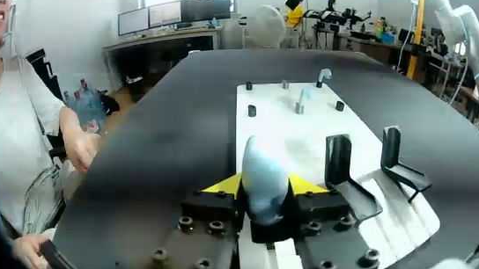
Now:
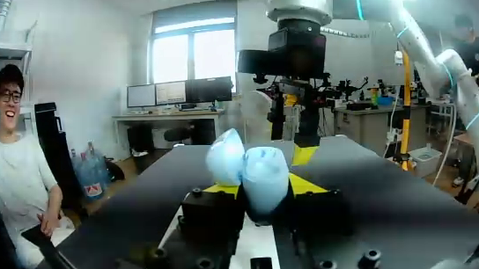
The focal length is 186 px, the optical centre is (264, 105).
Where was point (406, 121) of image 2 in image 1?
[413, 59]
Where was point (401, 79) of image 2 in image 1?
[402, 22]
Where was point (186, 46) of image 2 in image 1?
out of view
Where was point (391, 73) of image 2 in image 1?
[392, 15]
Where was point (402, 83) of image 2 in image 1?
[404, 27]
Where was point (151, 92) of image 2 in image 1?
[143, 16]
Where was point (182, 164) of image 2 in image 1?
[209, 66]
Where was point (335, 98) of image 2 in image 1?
[339, 24]
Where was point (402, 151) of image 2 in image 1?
hidden
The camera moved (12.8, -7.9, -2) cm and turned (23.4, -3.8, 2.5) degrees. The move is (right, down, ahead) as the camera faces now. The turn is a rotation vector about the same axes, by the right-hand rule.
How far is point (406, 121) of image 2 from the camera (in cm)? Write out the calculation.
Match in image 1: (413, 59)
Lens distortion: too large to triangulate
Depth by eye ≈ 78.8 cm
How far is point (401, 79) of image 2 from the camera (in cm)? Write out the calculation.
Match in image 1: (402, 22)
Lens distortion: too large to triangulate
Depth by eye ≈ 264.0 cm
